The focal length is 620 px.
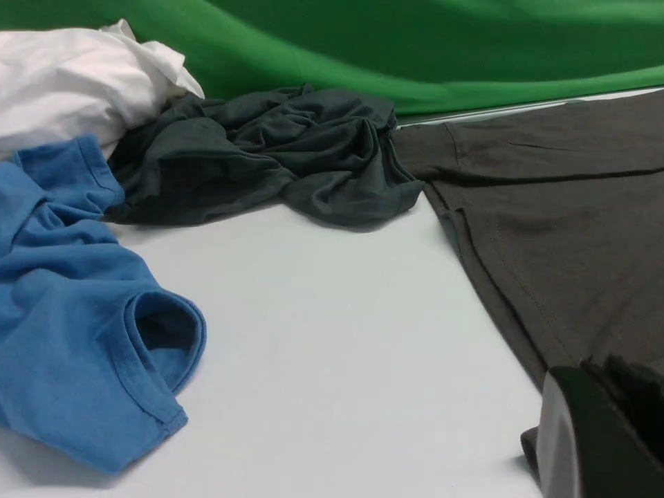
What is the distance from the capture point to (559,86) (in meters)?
0.645

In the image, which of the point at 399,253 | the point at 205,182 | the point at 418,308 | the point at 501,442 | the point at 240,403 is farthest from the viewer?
the point at 205,182

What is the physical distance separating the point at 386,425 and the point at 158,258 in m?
0.236

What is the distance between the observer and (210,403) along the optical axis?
336 mm

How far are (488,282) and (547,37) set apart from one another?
1.131 feet

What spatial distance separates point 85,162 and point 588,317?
0.378m

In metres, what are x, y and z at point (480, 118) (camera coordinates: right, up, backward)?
(0.150, 0.132, -0.628)

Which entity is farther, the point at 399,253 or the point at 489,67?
the point at 489,67

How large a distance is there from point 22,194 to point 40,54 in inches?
5.51

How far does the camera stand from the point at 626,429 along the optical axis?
0.301ft

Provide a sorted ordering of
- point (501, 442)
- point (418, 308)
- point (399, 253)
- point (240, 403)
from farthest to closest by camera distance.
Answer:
1. point (399, 253)
2. point (418, 308)
3. point (240, 403)
4. point (501, 442)

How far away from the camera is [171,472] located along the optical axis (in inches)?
11.86

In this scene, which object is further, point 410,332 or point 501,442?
point 410,332

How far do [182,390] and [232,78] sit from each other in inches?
14.13

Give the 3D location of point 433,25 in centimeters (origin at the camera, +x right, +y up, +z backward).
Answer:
(9.8, 21.6, -60.6)

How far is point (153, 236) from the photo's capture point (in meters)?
0.495

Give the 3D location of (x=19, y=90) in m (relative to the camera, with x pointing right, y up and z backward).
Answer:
(-0.239, 0.121, -0.494)

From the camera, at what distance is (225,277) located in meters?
0.436

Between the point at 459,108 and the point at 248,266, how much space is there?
31.7 cm

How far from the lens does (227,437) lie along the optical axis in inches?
12.42

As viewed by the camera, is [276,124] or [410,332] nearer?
[410,332]

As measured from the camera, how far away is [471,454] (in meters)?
0.288

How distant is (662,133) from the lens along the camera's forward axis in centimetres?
55.1
